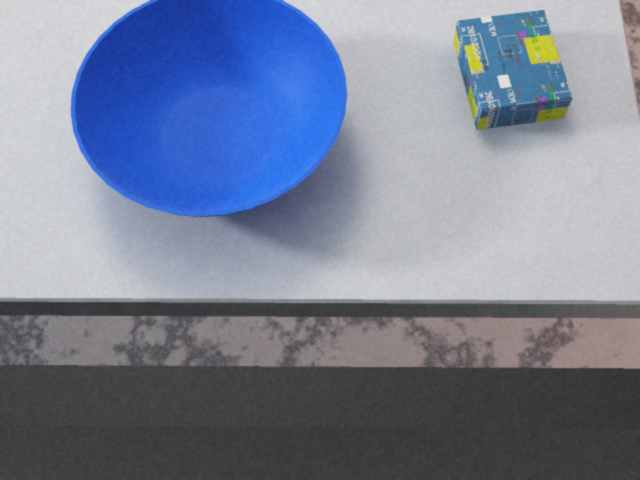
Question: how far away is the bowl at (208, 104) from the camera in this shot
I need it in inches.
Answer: 26.0 in

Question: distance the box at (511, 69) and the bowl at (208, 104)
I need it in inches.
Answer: 8.7 in

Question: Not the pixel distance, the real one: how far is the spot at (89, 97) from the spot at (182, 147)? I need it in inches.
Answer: 2.9 in

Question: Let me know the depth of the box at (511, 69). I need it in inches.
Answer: 25.3 in

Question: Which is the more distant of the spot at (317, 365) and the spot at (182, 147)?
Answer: the spot at (317, 365)

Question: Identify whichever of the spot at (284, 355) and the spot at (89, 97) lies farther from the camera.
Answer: the spot at (284, 355)

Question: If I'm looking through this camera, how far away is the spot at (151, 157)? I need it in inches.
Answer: 25.1 in

